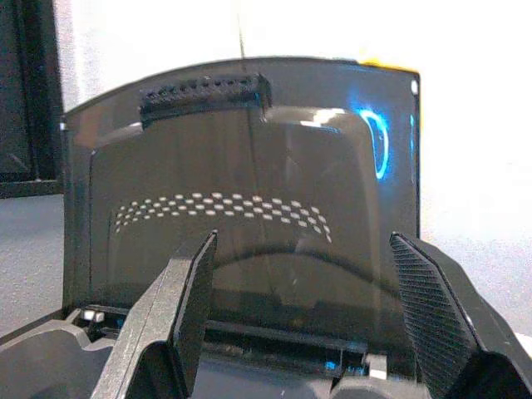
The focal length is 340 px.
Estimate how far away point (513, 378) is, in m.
0.064
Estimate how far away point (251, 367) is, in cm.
32.7
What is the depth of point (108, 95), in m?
0.406
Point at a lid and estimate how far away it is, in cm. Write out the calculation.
Pixel: (285, 154)
Opposite edges: (232, 322), (248, 59)
Size in the image = √((248 - 232)² + (322 - 59)²) = 263 px
True size ≈ 27.4 cm
Distance = focal length · true size / size in the image = 340 · 27.4 / 263 = 35.4 cm
